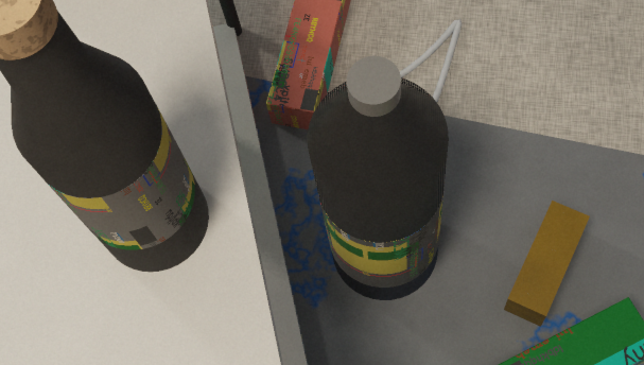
camera depth of the bottle at (380, 178) (cm) = 60.3
sensor-to-block at (546, 263) distance (cm) = 79.7
farther target (the spot at pixel (357, 260), the box at (314, 28)) = box at (314, 28)
the box at (314, 28) to the bottle at (380, 178) dist (cm) = 31.2
the spot at pixel (1, 211) vs the spot at pixel (290, 307) farther = spot at pixel (290, 307)
the spot at pixel (485, 235) z distance from camera (cm) = 84.6
distant one of the spot at pixel (13, 307), the spot at pixel (416, 298) = spot at pixel (416, 298)
